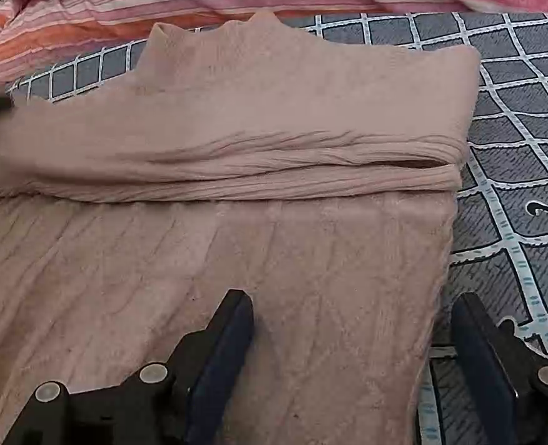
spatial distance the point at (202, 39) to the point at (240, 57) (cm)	6.4
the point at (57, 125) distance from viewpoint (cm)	27.9
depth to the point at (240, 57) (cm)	31.0
